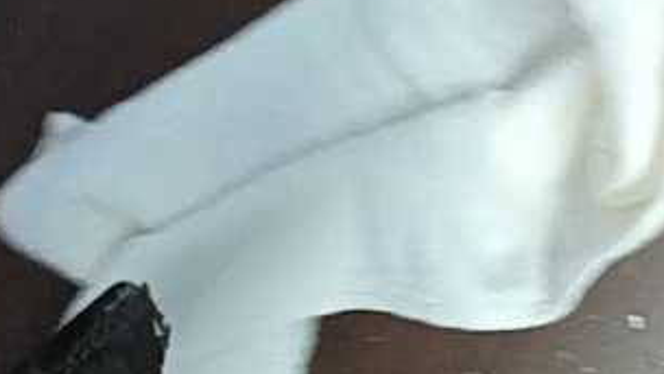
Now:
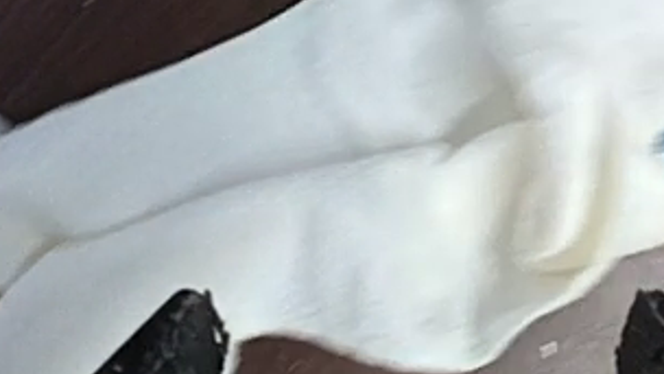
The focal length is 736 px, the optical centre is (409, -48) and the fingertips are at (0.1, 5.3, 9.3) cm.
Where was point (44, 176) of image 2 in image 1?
[120, 167]
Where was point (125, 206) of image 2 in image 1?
[196, 189]
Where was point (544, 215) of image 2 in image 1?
[612, 146]
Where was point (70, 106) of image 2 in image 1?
[140, 94]
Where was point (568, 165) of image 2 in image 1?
[631, 87]
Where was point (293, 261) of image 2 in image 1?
[356, 230]
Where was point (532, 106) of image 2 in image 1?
[591, 28]
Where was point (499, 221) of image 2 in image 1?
[565, 161]
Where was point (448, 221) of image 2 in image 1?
[511, 169]
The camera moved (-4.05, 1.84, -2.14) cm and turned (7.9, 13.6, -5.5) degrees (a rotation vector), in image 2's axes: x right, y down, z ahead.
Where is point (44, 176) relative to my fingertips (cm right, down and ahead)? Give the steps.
In image 1: (120, 167)
Lens distortion: large, but it mostly cancels out here
With the camera's turn undone = (120, 167) rotated by (-7.9, -13.6, 5.5) degrees = (-161, 279)
Parallax in x = -161 - 44 = -205 px
Pixels from centre = -161 - 409 = -570 px
Depth = (focal length * move right - pixels from centre * move ahead) / parallax = (736 * (-4.05) - (-570) * (-2.14)) / (-205) = (-2980.8 - 1219.8) / (-205) = -4200.6 / (-205) = 20.5 cm
Right of the camera ~ -11.5 cm
Down from the camera ~ 7.0 cm
Offset = (right, down, depth) - fingertips = (-11.5, 7.0, 20.5) - (0.1, 5.3, 9.3) = (-11.6, 1.7, 11.2) cm
Would closing now pinch that exact spot? no
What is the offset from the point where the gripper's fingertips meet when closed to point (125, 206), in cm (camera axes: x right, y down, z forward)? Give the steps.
In image 1: (196, 189)
Lens distortion: large, but it mostly cancels out here
With the camera's turn undone = (196, 189) rotated by (-7.9, -13.6, 5.5) degrees = (-64, 307)
Parallax in x = -64 - 125 = -189 px
Pixels from centre = -64 - 409 = -473 px
Depth = (focal length * move right - pixels from centre * move ahead) / parallax = (736 * (-4.05) - (-473) * (-2.14)) / (-189) = (-2980.8 - 1012.22) / (-189) = -3993.02 / (-189) = 21.1 cm
Right of the camera ~ -8.9 cm
Down from the camera ~ 8.0 cm
Offset = (right, down, depth) - fingertips = (-8.9, 8.0, 21.1) - (0.1, 5.3, 9.3) = (-9.0, 2.7, 11.8) cm
Would closing now pinch that exact spot? no
